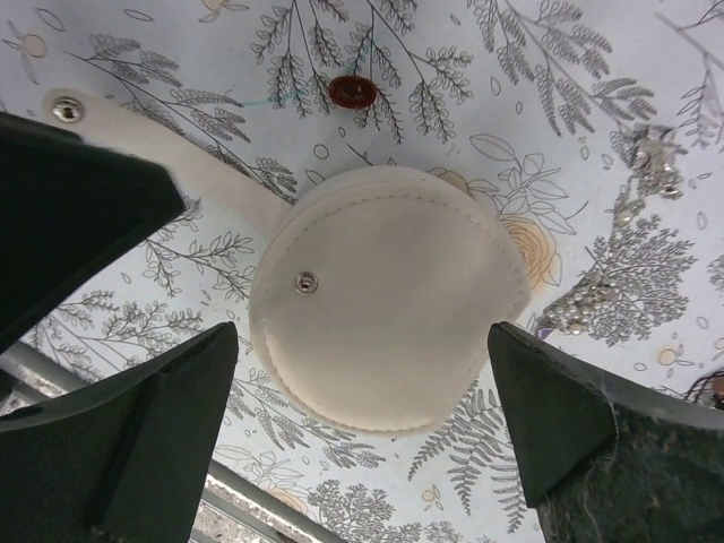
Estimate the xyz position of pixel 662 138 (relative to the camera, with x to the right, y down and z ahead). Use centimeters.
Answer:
(12.2, -5.7, 18.1)

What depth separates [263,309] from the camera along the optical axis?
15.2cm

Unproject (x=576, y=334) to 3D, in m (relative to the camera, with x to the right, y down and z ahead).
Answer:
(0.101, 0.028, 0.211)

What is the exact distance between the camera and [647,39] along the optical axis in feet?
0.56

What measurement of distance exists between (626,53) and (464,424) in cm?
18.2

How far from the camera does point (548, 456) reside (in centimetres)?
10.4

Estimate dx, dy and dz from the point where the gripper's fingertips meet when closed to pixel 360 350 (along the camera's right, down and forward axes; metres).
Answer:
(-0.001, 0.007, 0.007)

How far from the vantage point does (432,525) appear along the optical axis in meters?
0.25

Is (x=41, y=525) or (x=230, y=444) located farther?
(x=230, y=444)

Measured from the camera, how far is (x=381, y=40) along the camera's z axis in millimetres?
171

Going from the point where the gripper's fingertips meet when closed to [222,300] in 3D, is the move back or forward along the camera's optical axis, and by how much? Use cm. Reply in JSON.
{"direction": "forward", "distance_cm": 5.7}

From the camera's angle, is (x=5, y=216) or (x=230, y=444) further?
(x=230, y=444)

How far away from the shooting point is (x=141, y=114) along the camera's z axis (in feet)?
0.59

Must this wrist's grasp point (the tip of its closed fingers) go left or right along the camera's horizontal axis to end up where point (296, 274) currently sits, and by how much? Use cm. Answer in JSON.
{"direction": "left", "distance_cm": 2.2}

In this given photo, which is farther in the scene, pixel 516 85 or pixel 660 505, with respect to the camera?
pixel 516 85

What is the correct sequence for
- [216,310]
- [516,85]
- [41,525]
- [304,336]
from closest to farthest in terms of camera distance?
[41,525] → [304,336] → [516,85] → [216,310]

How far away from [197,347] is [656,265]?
199mm

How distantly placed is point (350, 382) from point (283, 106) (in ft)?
0.37

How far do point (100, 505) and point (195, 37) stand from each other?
164mm

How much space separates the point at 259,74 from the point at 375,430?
0.480 ft

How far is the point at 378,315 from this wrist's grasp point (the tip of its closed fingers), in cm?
0.8

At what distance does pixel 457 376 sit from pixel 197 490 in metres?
0.09

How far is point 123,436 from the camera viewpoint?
8.0cm

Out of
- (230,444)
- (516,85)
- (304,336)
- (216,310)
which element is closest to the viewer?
(304,336)

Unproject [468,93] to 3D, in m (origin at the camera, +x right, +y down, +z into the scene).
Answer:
(0.041, -0.074, 0.177)

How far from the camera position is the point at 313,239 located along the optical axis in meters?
0.14

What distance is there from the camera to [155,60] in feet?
0.57
